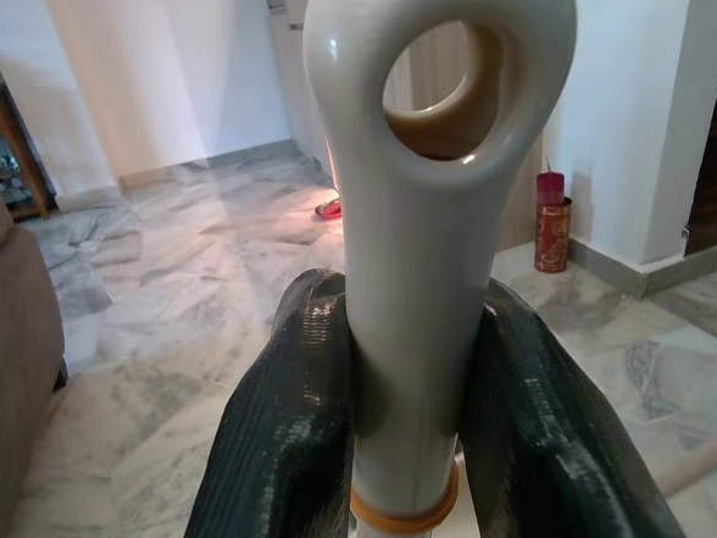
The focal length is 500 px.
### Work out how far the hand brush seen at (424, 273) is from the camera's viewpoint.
Approx. 0.063 m

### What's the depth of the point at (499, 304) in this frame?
Approx. 0.077 m

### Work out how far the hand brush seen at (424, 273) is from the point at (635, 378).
Approx. 1.245 m

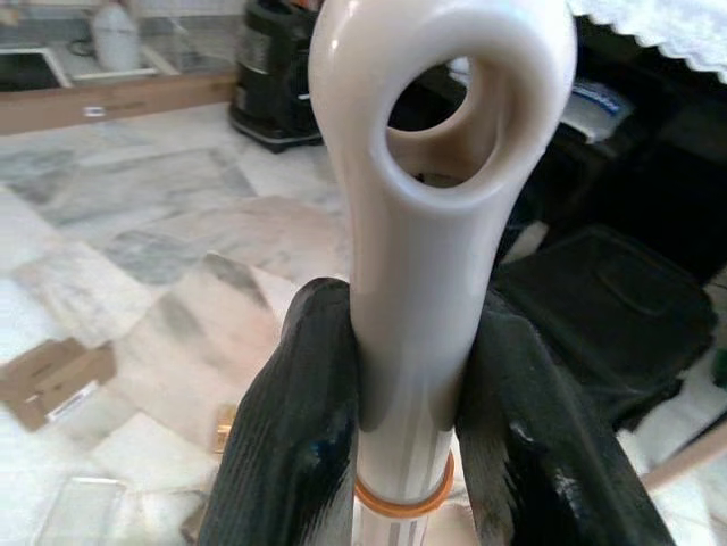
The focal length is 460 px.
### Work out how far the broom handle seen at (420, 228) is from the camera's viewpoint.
Approx. 0.059 m

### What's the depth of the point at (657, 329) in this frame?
Approx. 0.956 m

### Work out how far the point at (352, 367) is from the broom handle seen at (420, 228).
Approx. 0.024 m

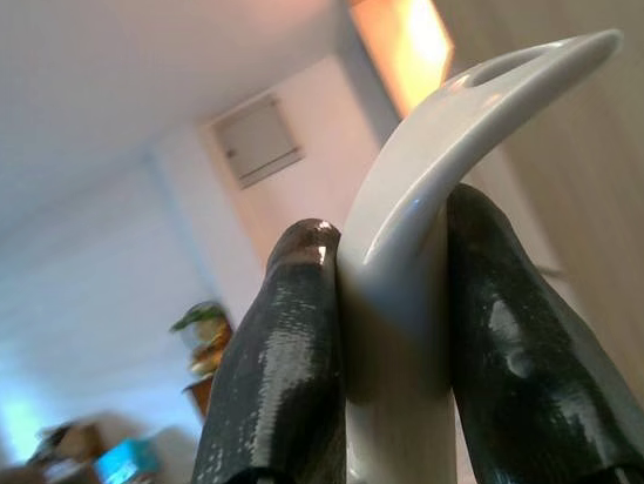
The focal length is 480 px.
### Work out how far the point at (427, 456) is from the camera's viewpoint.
Approx. 0.082 m

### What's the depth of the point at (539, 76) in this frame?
Approx. 0.060 m

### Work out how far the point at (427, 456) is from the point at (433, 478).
Approx. 0.005 m

